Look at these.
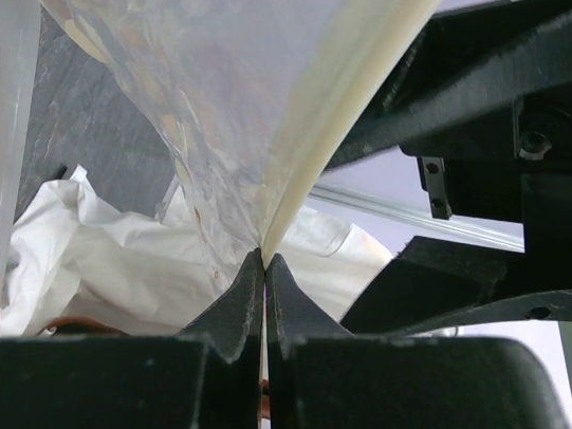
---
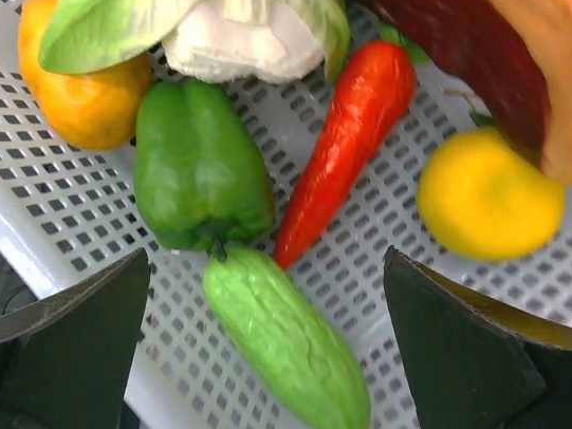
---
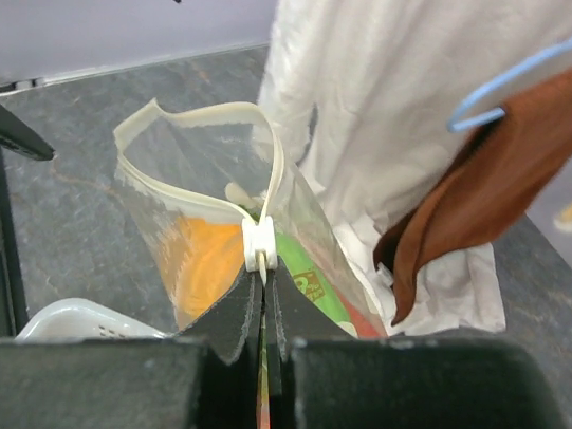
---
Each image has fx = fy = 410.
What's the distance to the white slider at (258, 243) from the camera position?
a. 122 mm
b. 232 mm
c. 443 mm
a.
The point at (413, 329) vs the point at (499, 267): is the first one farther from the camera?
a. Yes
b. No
b.
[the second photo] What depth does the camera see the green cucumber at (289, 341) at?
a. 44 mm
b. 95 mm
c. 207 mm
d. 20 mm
c.
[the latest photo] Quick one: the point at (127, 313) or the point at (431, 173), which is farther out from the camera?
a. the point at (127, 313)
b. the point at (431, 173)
b.
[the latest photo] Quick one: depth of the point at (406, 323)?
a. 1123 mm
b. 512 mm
b.
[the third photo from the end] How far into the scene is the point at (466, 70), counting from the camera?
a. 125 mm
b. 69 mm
a.
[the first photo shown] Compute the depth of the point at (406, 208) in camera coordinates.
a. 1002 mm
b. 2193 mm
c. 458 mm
a.
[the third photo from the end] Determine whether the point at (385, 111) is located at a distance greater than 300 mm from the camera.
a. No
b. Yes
a.
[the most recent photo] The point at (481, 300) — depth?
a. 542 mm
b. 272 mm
a.
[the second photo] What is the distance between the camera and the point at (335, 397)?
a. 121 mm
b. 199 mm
b.
